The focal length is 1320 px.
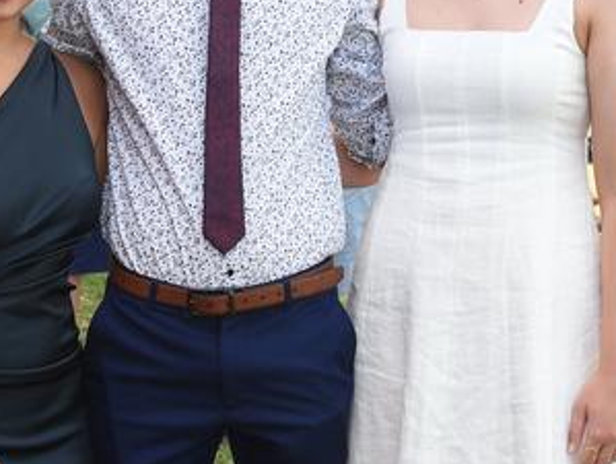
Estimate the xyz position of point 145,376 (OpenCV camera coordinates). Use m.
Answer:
(-0.33, 0.29, 2.64)

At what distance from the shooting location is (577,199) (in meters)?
2.71

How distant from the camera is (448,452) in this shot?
2754mm

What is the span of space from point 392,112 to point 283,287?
0.46 metres

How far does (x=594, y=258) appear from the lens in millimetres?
2714

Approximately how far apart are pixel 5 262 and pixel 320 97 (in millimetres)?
753

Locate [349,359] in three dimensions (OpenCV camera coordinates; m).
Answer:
(0.09, 0.27, 2.80)

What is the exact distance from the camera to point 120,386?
265 centimetres

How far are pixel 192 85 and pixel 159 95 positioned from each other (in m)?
0.07

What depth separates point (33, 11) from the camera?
12.9 ft

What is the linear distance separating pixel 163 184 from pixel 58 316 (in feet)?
1.09

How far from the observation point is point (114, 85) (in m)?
2.69

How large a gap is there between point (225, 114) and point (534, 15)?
25.5 inches

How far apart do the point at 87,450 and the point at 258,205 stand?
611mm

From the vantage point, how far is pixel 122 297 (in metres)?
2.68

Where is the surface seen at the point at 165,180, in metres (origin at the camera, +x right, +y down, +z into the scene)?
(-0.28, -0.10, 2.62)

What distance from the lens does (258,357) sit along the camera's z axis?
2626mm

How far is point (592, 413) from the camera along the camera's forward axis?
267 centimetres
